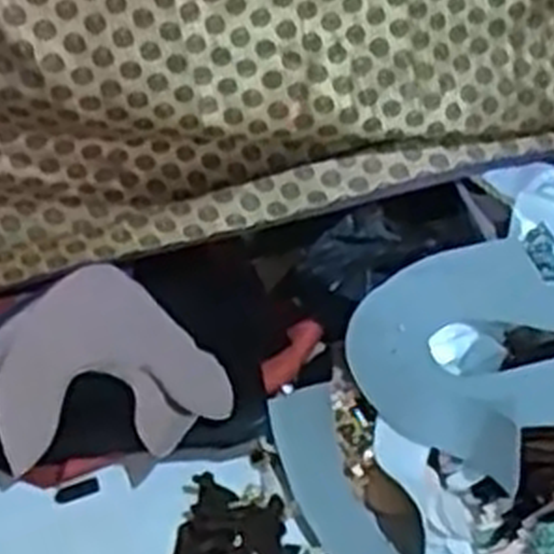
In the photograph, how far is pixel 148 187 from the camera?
93.8 cm

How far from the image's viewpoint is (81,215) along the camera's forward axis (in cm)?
93.9

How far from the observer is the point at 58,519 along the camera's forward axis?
75.2 centimetres

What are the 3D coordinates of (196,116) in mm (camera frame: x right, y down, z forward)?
(-63, -125, 849)

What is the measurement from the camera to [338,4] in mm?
827

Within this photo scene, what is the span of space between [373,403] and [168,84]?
11.23 inches

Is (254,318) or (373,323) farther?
(254,318)

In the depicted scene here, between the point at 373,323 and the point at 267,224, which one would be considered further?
the point at 267,224

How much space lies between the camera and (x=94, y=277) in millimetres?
849

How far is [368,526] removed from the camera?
0.759 meters

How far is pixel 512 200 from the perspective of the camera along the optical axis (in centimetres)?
92.1

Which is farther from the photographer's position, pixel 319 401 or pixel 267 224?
pixel 267 224

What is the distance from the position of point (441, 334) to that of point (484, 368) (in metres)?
0.040

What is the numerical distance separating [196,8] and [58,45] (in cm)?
10.4

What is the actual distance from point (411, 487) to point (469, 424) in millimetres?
62

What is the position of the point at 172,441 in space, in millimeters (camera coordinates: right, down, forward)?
(-73, 114, 764)

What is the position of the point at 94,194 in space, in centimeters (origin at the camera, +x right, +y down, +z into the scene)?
(-15.5, -7.0, 92.7)

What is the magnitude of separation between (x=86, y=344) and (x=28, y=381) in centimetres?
5.1

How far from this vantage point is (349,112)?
2.838ft

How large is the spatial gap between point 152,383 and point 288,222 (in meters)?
0.185

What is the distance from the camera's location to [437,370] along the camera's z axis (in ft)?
2.618
